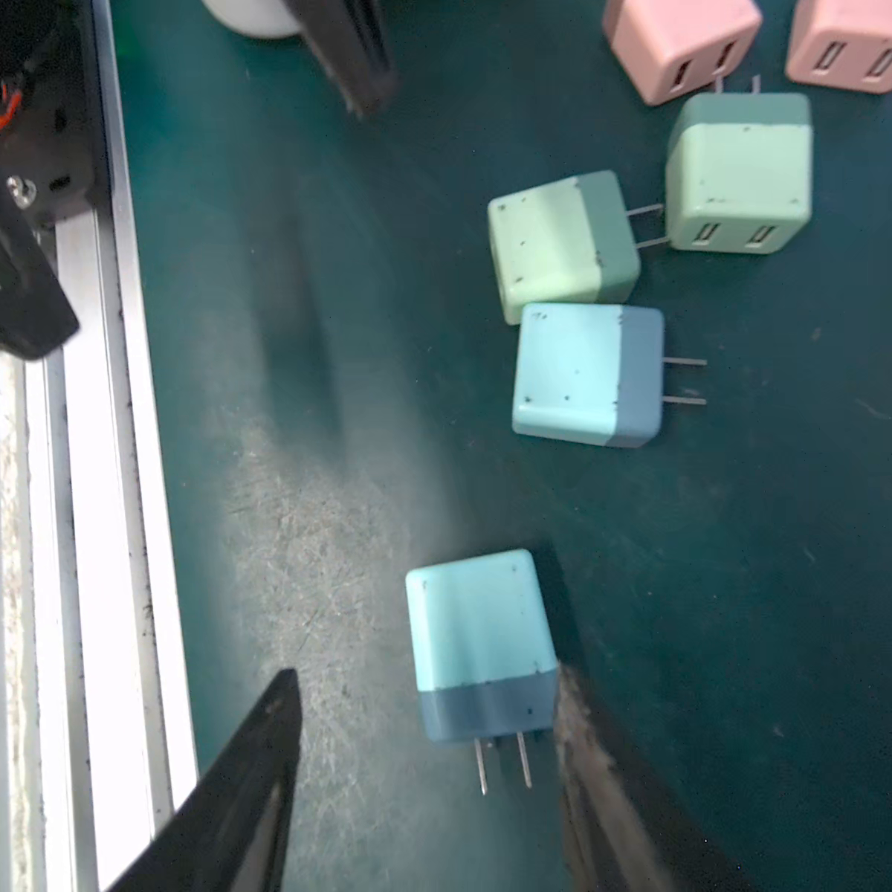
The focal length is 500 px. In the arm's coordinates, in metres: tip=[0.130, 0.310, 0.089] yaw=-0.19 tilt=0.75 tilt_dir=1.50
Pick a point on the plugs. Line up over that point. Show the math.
Plugs: pixel (586, 375)
Going straight down, the gripper lands at: (453, 665)
Offset right in the picture: about 0.044 m
Offset up in the picture: about 0.083 m
Picture right, in the arm's axes = (cos(yaw), sin(yaw)) = (cos(-0.19), sin(-0.19)) = (0.982, -0.189)
Picture up, in the arm's axes = (-sin(yaw), cos(yaw)) = (0.189, 0.982)
Move = offset right * picture right + offset up * picture up = 0.044 * (0.982, -0.189) + 0.083 * (0.189, 0.982) = (0.059, 0.073) m
Goal = tip + move = (0.130, 0.310) + (0.059, 0.073) = (0.189, 0.383) m
Length of the move = sqrt(0.059^2 + 0.073^2) = 0.094 m
Lined up to begin with (within 0.02 m)? 0.094 >= 0.02, so no
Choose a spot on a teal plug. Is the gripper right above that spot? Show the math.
Teal plug: pixel (478, 645)
Going straight down, the gripper lands at: (453, 665)
Offset right in the picture: about 0.008 m
Offset up in the picture: about 0.006 m
Picture right, in the arm's axes = (cos(yaw), sin(yaw)) = (cos(-0.19), sin(-0.19)) = (0.982, -0.189)
Picture up, in the arm's axes = (-sin(yaw), cos(yaw)) = (0.189, 0.982)
Move = offset right * picture right + offset up * picture up = 0.008 * (0.982, -0.189) + 0.006 * (0.189, 0.982) = (0.009, 0.004) m
Goal = tip + move = (0.130, 0.310) + (0.009, 0.004) = (0.139, 0.314) m
Length of the move = sqrt(0.009^2 + 0.004^2) = 0.010 m
Lined up (within 0.02 m)? 0.010 < 0.02, so yes
